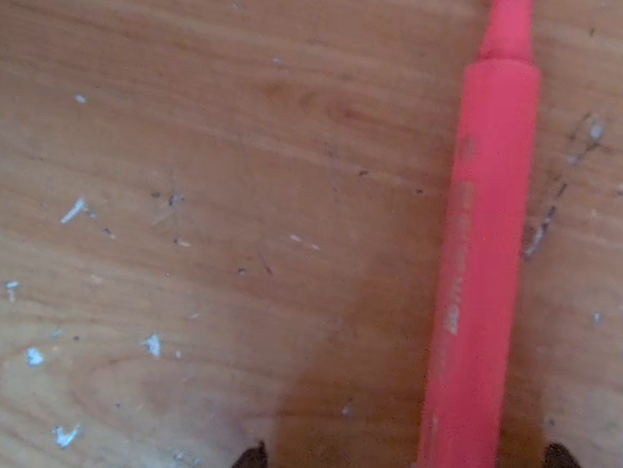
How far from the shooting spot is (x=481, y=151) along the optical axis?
84mm

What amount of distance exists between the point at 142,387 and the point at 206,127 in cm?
5.6

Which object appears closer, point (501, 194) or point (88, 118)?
point (501, 194)

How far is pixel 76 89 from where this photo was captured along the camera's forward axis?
111 millimetres

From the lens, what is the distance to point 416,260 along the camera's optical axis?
0.098 meters

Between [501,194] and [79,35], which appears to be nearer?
[501,194]

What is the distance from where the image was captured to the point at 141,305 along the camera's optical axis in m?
0.111

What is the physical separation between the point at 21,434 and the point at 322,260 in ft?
0.254

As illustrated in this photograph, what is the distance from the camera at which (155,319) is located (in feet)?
0.364

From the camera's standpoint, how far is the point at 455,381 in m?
0.087

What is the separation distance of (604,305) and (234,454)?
0.288 ft

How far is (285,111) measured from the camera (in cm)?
10.2

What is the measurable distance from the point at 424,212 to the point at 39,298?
0.289 ft

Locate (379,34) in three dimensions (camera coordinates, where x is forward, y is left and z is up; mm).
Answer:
(97, -15, 41)

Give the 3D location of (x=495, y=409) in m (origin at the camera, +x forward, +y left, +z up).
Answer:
(0.087, -0.037, -0.032)

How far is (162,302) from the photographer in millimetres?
110
